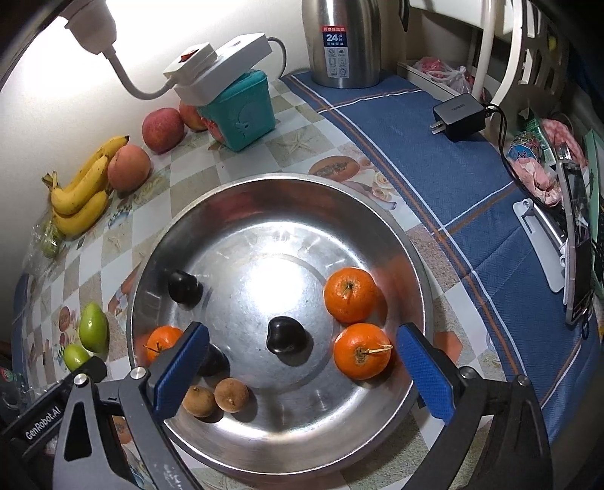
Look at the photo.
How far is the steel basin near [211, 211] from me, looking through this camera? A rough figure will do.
Approx. 8 inches.
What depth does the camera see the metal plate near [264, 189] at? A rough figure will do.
Approx. 7 inches.
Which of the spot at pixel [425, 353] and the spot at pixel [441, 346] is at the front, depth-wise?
The spot at pixel [425, 353].
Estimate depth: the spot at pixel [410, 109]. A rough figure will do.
Approx. 10 inches.
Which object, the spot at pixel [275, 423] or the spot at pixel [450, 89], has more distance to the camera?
The spot at pixel [450, 89].
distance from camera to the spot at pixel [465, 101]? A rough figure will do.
Approx. 7 inches.
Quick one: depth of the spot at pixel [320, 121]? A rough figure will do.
Approx. 10 inches.
